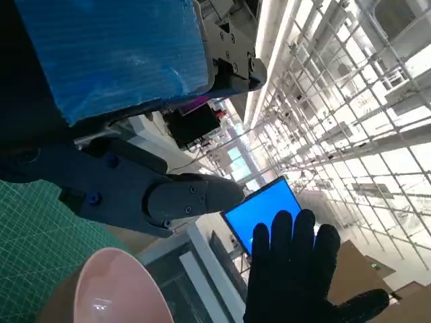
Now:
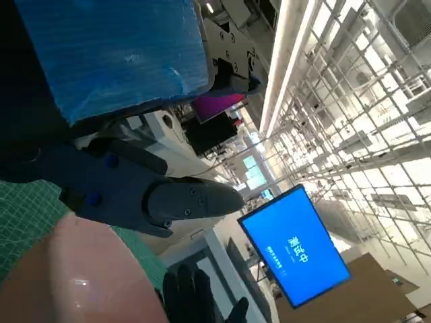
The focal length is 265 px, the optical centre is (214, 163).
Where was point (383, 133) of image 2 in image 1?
[363, 124]
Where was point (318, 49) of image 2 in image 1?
[300, 40]
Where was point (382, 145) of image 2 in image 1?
[362, 136]
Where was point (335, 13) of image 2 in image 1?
[317, 4]
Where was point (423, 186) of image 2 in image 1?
[400, 175]
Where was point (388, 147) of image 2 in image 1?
[367, 138]
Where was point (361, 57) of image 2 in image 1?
[343, 49]
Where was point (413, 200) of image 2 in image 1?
[390, 188]
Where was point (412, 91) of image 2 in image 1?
[391, 82]
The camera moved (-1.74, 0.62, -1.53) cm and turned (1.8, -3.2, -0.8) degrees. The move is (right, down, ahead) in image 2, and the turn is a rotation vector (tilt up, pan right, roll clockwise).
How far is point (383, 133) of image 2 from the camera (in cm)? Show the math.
In image 1: (363, 124)
Lens distortion: small
Corrected for the turn = (363, 124) rotated by (-1.8, 3.2, 0.8) degrees = (383, 134)
Disparity in y = 134 − 133 = 1 px, too small to triangulate
Depth by eye ≈ 372.6 cm
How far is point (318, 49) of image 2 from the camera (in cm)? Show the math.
In image 1: (300, 40)
Lens distortion: small
Corrected for the turn = (300, 40) rotated by (-1.8, 3.2, 0.8) degrees = (317, 49)
Disparity in x = 317 − 318 = -1 px, too small to triangulate
Depth by eye ≈ 416.3 cm
